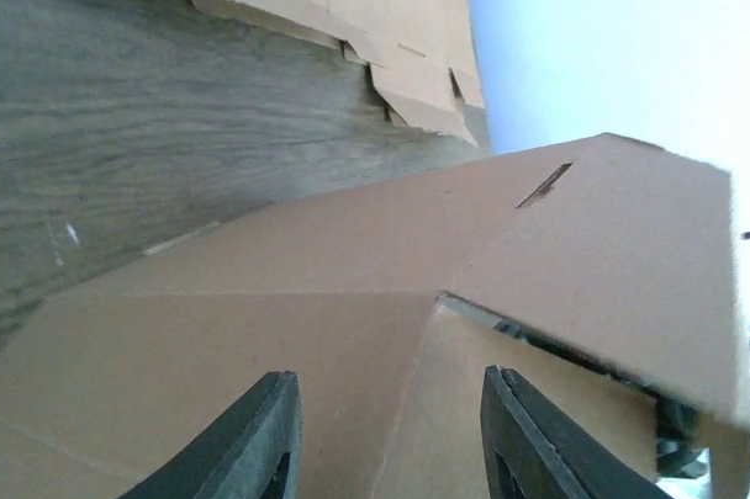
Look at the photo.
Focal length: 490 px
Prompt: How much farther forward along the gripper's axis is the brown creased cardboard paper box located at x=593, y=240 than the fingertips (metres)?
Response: About 0.074 metres.

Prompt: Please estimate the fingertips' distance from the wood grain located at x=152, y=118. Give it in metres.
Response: About 0.303 metres.

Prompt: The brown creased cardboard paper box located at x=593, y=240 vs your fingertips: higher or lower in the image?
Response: Higher.

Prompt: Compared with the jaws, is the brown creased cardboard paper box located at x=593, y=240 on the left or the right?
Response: Right.

